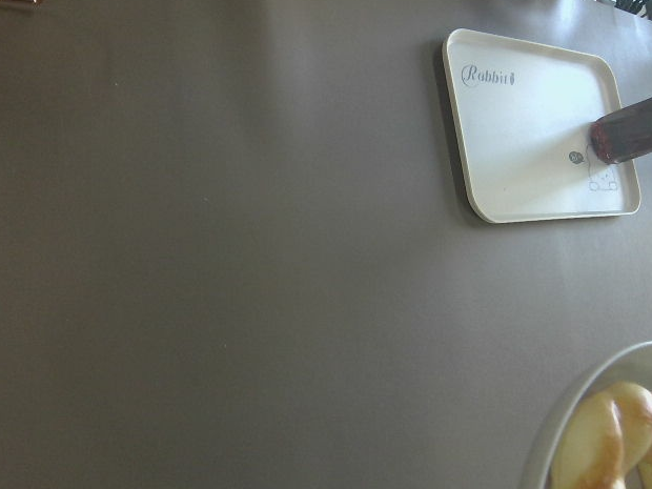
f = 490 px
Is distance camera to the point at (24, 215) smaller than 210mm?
No
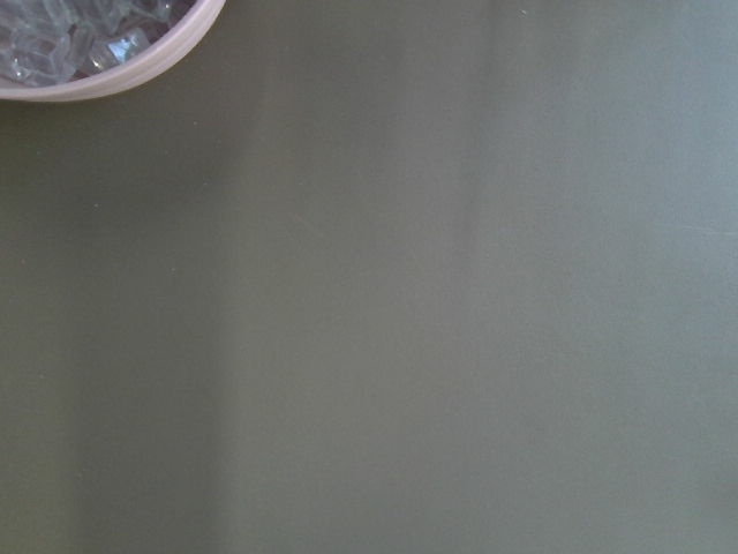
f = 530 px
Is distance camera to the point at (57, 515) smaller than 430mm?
Yes
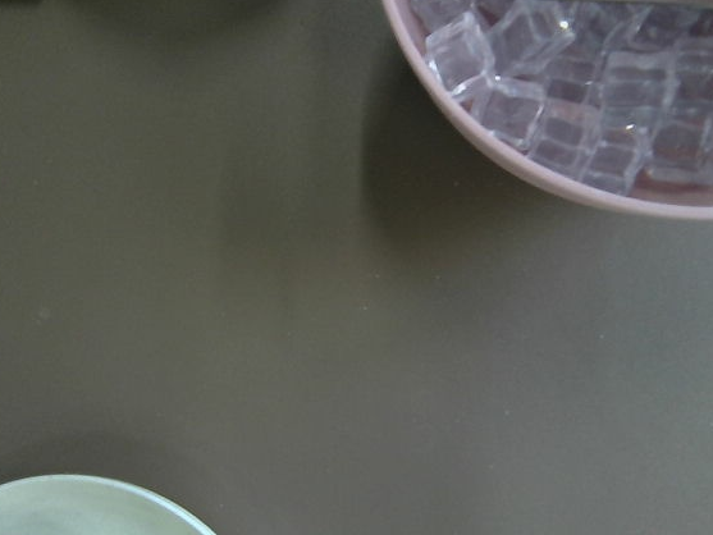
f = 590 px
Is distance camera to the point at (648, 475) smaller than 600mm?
Yes
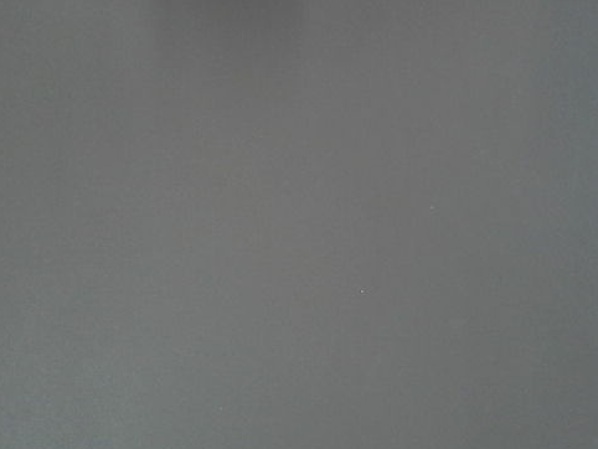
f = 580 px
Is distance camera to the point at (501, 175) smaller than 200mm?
No
